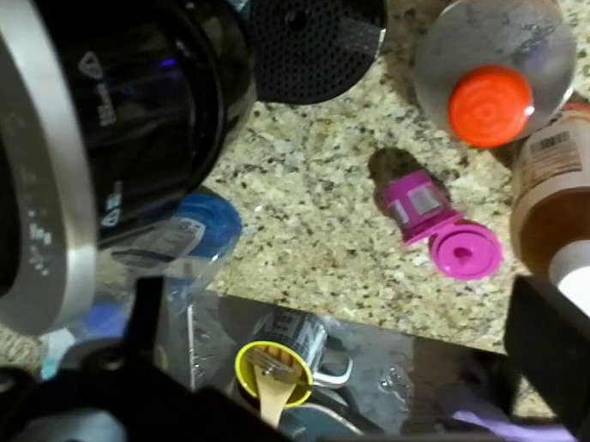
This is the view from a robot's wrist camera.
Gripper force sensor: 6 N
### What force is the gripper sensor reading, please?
6 N

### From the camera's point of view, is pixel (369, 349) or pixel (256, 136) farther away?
pixel (369, 349)

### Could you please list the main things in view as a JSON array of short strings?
["black and silver appliance", "round black perforated tray", "clear container with orange cap", "bottle of brown liquid with white cap", "small pink container with open lid", "mug holding utensils", "speckled countertop", "sink", "clear container with blue lid"]

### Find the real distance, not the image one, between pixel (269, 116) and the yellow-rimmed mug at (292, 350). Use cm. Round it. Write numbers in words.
thirty centimetres

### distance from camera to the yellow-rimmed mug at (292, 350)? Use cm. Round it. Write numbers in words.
seventy-two centimetres

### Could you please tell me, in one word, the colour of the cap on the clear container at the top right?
Orange

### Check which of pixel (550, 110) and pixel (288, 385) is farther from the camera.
pixel (288, 385)

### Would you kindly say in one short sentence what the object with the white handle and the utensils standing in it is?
It is a mug.

